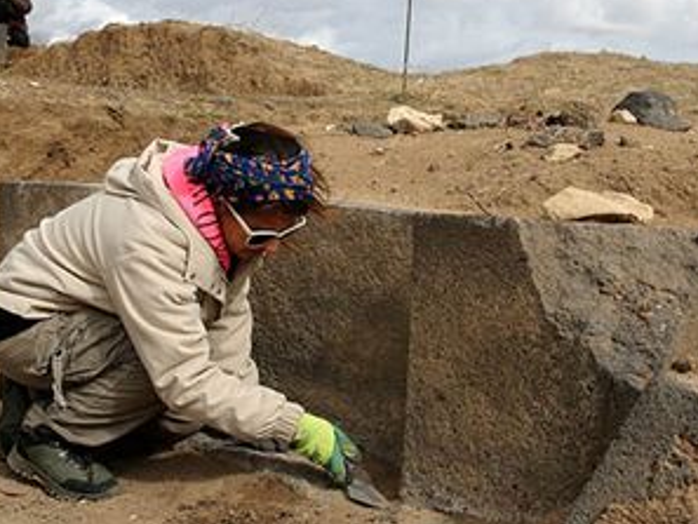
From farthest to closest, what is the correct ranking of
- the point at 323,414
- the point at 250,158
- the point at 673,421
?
the point at 323,414
the point at 250,158
the point at 673,421

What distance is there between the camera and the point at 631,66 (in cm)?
1204

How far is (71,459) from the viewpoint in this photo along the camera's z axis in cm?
306

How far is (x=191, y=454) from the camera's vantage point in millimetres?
3435

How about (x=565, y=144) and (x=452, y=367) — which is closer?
(x=452, y=367)

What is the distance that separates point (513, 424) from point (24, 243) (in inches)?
57.2

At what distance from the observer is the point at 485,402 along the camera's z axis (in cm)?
287

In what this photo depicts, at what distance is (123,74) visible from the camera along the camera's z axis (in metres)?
11.0

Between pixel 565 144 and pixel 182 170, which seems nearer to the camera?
pixel 182 170

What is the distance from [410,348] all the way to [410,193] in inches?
33.1

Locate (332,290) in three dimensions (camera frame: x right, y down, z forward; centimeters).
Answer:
(-5, 9, 340)

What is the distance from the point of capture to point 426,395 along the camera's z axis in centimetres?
297

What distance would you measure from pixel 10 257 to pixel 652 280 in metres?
1.75

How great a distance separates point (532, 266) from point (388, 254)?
590 millimetres

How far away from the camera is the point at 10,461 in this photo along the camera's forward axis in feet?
10.4

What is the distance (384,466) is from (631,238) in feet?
3.41

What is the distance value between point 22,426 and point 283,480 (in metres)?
0.76

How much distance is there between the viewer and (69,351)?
116 inches

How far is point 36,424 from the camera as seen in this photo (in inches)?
122

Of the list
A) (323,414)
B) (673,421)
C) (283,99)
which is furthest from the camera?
(283,99)

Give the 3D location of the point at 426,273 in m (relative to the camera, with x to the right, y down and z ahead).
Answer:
(0.21, 0.03, 2.95)

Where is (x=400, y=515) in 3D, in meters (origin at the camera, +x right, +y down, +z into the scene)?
(0.14, 0.67, 2.95)
